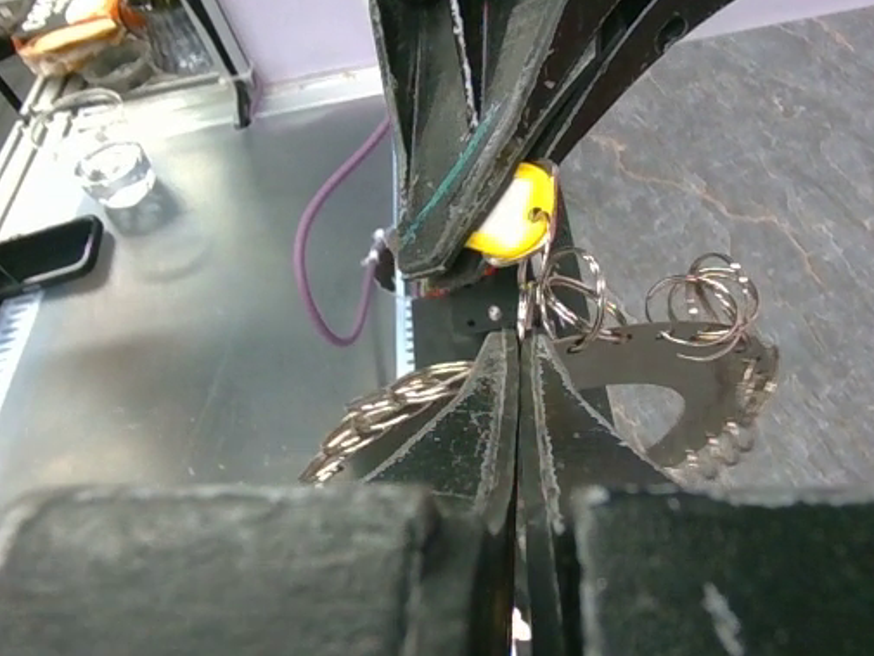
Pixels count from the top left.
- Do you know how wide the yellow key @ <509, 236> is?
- 1.4 cm
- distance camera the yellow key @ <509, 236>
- 16.3 cm
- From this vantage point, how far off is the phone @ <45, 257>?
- 71.3 cm
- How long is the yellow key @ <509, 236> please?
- 2.4 cm
